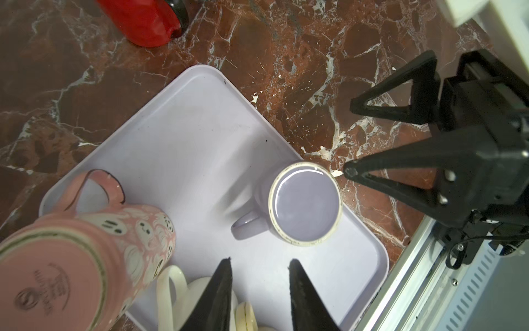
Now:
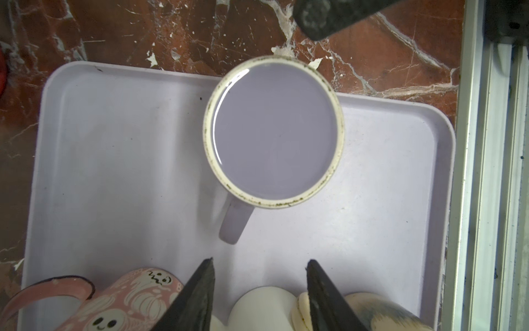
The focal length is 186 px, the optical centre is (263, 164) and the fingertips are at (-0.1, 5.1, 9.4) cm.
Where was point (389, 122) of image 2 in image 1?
[357, 238]
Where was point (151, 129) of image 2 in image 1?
[226, 134]
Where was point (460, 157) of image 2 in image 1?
[384, 290]
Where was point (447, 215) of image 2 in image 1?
[358, 320]
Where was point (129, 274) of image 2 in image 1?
[152, 208]
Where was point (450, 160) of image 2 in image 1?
[377, 287]
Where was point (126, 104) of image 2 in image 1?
[223, 110]
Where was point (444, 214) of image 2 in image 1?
[356, 318]
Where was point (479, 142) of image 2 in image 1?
[398, 289]
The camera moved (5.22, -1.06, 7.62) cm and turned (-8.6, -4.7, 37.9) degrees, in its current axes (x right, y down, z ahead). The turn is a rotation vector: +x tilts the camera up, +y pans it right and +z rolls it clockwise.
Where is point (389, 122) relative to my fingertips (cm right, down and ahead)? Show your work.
Same point in image 1: (357, 238)
Lens distortion: small, but non-square pixels can throw off triangulation
Depth by eye ~ 18.3 cm
Right of the camera ~ 12.4 cm
Down from the camera ~ -3.9 cm
From the fingertips = (right, down, depth) - fingertips = (12.4, -3.9, 18.3) - (-0.1, 5.1, 9.4) = (12.5, -9.0, 8.9) cm
If I closed now, would that point be between the fingertips? no
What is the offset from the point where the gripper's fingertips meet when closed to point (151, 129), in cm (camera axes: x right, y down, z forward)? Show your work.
Same point in image 1: (226, 134)
Lens distortion: small
With the camera's turn undone = (226, 134) rotated by (8.6, 4.7, -37.9) degrees = (220, 132)
Disparity in x = 220 - 151 = 69 px
Pixels from centre = 220 - 263 = -43 px
Depth = (focal length * move right - pixels from centre * move ahead) / disparity = (186 * 5.22 - (-43) * 7.62) / 69 = (970.92 - (-327.66)) / 69 = 1298.58 / 69 = 18.8 cm
Right of the camera ~ -11.4 cm
Down from the camera ~ -3.3 cm
From the fingertips = (right, down, depth) - fingertips = (-11.4, -3.3, 18.8) - (-0.1, 5.1, 9.4) = (-11.3, -8.4, 9.4) cm
If I closed now, would that point be between the fingertips? no
